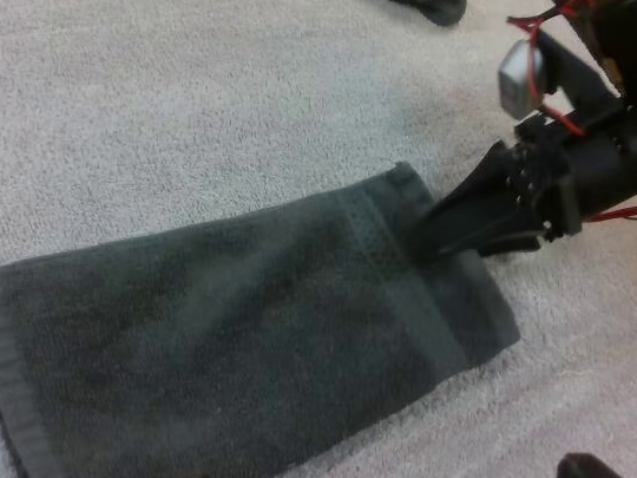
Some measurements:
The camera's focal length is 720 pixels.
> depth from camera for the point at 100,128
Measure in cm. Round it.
Roughly 38 cm.
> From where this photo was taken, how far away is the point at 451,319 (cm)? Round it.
41 cm.
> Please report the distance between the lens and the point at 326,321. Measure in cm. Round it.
Roughly 38 cm.
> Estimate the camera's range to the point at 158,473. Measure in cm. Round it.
I'd estimate 31 cm.
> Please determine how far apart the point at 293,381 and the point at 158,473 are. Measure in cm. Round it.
Close to 8 cm.
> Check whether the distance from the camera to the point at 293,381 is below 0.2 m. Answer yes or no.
no
